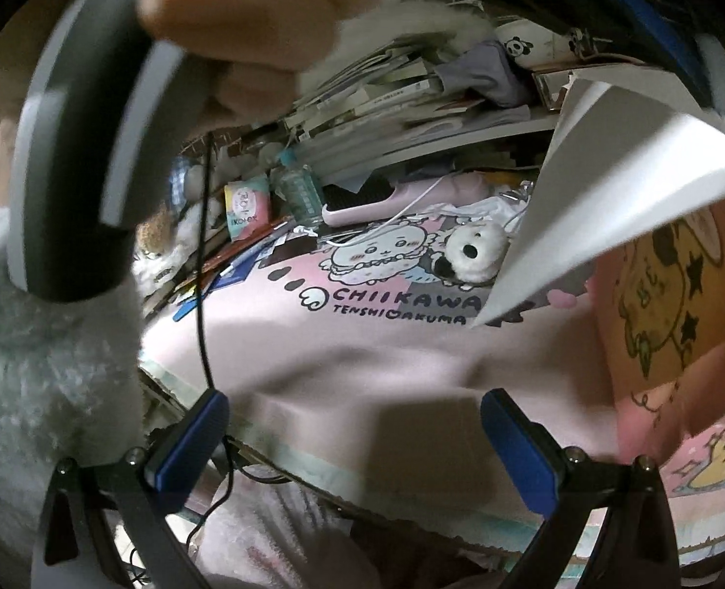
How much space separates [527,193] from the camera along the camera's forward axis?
263 millimetres

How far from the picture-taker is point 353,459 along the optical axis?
134mm

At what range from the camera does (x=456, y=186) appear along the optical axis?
0.296m

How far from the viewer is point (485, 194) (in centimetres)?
29.0

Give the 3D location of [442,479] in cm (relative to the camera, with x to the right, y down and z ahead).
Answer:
(3.6, 8.2, 11.2)

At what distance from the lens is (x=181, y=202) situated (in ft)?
1.197

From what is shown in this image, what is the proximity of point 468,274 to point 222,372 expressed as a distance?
0.204 metres

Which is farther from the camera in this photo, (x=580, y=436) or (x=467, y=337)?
(x=467, y=337)

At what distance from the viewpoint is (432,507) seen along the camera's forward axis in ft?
0.336

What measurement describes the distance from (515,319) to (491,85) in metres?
0.296

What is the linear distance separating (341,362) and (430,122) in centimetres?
27.4

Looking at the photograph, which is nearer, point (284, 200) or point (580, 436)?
point (580, 436)

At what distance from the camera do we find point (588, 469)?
0.178ft

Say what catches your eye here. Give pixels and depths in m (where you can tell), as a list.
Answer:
- white cord (414, 204)
- fluffy sleeve (39, 363)
- pink Chiikawa mat (381, 358): 0.183 m
- box (615, 188)
- white plush toy (474, 251): 0.198 m
- clear bottle (300, 188)

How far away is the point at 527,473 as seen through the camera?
0.228ft

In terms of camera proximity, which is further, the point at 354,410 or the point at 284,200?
the point at 284,200

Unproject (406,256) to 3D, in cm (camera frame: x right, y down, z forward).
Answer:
(4.0, -3.4, 26.8)

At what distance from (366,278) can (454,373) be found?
0.127 m
